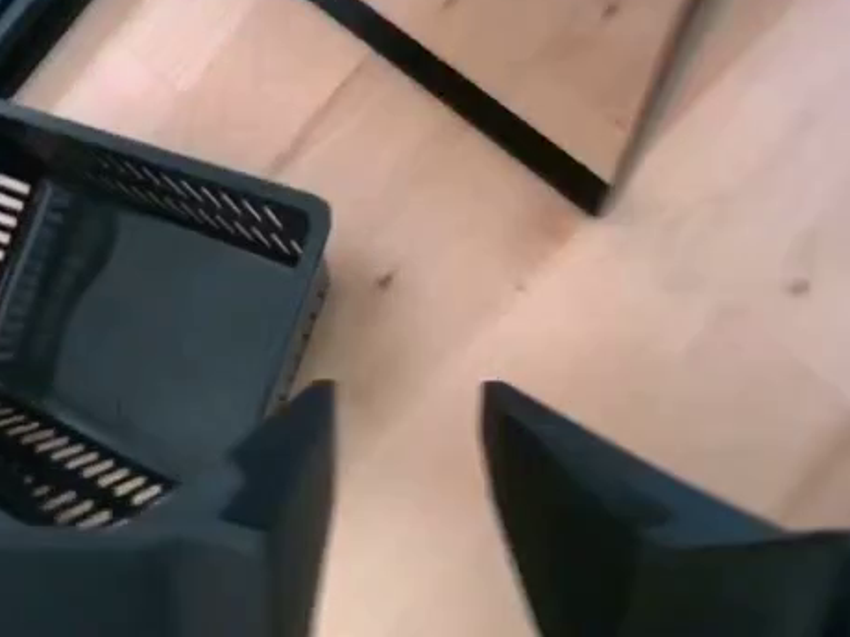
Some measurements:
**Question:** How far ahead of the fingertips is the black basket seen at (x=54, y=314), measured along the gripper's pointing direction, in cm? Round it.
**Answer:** 12 cm.

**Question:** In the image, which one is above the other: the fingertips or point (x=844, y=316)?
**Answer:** In the image, point (x=844, y=316) is above the fingertips.

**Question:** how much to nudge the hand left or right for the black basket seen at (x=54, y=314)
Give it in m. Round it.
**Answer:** 0.13 m left, approximately.

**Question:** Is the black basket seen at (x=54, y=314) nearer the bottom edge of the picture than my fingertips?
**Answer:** No.

